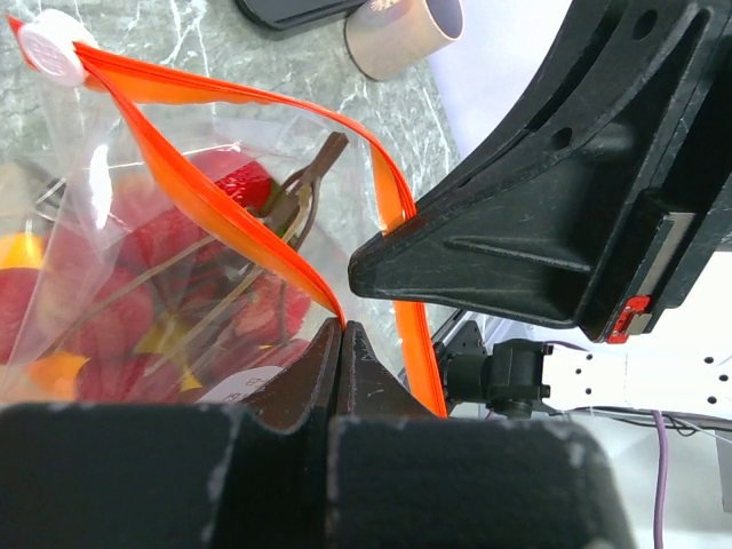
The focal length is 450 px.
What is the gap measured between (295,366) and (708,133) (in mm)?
123

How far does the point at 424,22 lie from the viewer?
0.474 metres

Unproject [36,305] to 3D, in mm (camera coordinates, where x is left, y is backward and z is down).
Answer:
(207, -279, 18)

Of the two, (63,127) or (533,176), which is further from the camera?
(63,127)

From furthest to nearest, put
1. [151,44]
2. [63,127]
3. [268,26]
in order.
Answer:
[268,26] → [151,44] → [63,127]

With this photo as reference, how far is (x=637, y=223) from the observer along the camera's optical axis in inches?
5.14

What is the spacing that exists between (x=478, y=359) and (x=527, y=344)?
0.071 m

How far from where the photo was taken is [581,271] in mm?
145

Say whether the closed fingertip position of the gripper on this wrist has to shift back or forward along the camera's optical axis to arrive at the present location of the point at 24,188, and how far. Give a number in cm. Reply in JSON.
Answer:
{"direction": "forward", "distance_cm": 14.0}

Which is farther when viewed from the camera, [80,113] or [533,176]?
[80,113]

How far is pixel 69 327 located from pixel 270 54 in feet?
1.064

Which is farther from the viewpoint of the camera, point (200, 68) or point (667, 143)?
point (200, 68)

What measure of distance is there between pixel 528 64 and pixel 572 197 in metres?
0.605

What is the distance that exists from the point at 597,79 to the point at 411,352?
0.110 meters

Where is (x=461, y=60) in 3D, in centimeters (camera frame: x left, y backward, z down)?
(-15.2, -69.7, -34.1)

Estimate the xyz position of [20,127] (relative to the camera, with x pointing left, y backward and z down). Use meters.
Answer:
(0.227, -0.291, -0.099)

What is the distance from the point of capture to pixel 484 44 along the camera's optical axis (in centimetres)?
66.7

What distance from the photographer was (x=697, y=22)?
0.350 feet

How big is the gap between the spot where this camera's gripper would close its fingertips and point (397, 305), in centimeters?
3.0

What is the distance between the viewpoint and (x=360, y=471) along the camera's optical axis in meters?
0.031

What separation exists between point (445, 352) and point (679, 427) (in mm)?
453

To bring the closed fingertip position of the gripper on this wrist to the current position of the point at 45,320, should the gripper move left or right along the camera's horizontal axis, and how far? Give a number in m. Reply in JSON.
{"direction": "left", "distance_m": 0.196}

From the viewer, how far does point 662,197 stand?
5.01 inches

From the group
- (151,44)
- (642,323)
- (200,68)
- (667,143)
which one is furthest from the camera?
(200,68)

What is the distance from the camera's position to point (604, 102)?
0.118 m

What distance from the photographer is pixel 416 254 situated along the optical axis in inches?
5.83

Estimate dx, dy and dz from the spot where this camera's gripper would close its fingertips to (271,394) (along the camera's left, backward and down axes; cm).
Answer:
(1.2, 6.5, 0.4)
